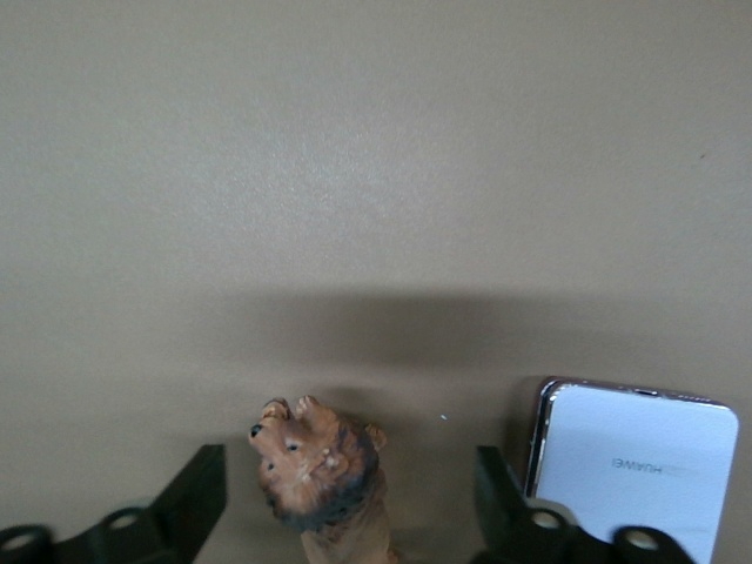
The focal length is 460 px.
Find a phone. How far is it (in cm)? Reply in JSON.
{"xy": [628, 455], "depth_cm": 18.7}
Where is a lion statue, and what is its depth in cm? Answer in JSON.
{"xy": [322, 482], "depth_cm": 12.6}
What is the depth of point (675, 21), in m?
0.183
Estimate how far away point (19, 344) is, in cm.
18.9
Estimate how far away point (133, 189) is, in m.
0.185
